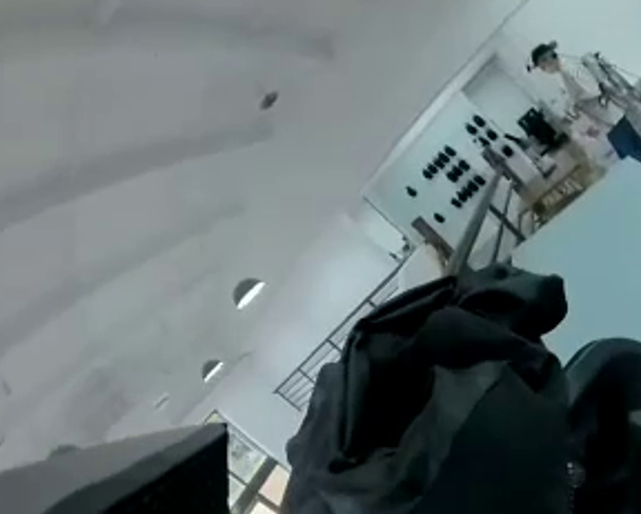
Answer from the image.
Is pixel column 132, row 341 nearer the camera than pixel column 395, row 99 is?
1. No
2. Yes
1.

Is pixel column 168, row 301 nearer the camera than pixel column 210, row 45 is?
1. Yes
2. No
2.

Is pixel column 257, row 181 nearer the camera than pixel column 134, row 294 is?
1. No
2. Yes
1.

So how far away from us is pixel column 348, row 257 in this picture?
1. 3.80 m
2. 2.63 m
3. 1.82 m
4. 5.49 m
4.

